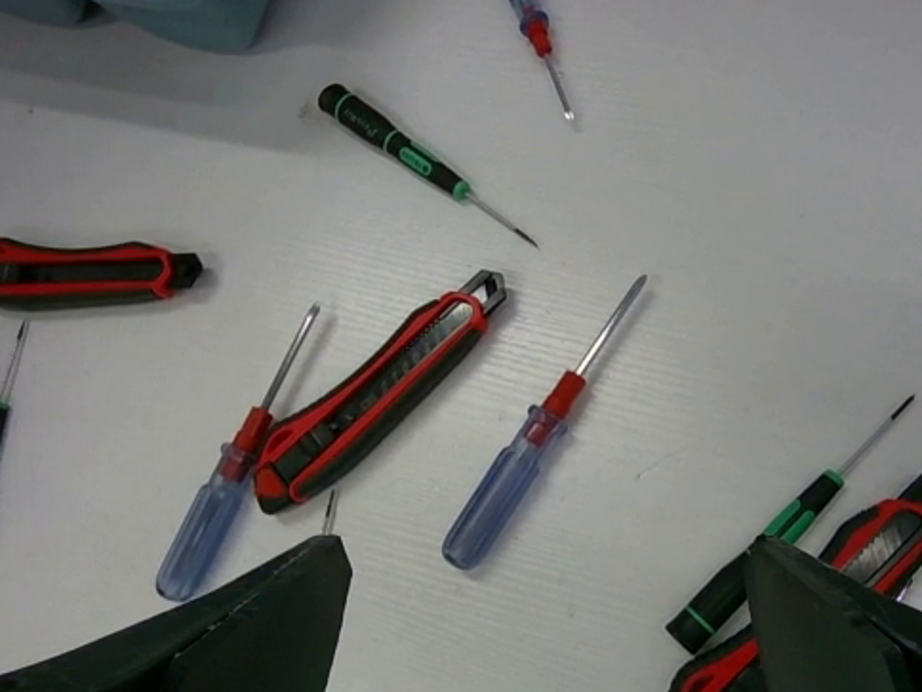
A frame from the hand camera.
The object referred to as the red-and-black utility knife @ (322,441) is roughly 15.4cm long.
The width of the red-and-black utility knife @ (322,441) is 3.2cm.
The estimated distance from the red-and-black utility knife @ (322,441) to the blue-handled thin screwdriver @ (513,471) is 9.4cm.
